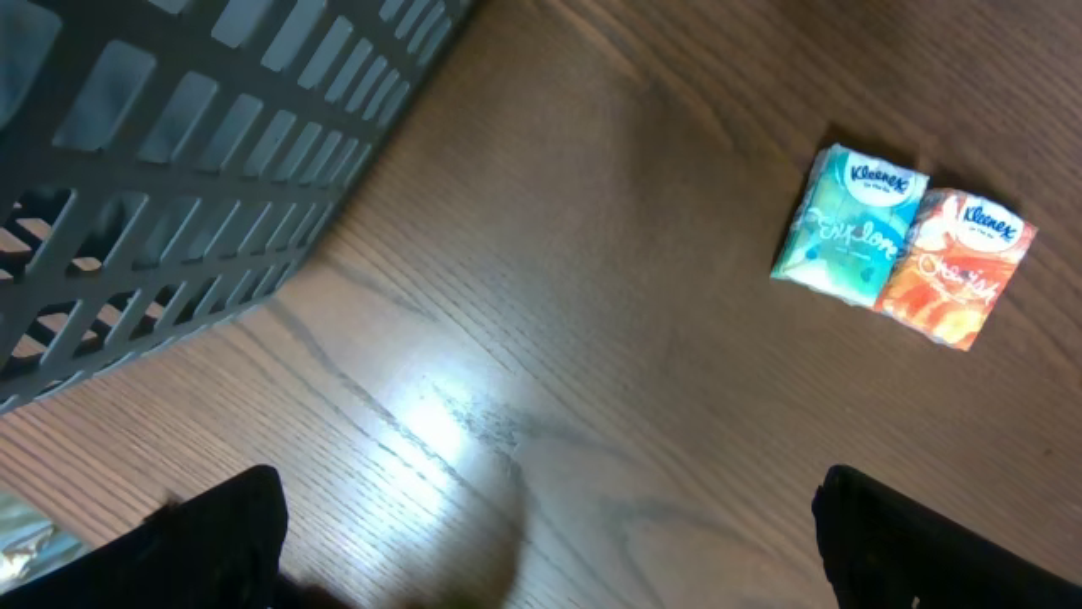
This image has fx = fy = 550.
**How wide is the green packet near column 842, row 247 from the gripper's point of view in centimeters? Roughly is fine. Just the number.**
5

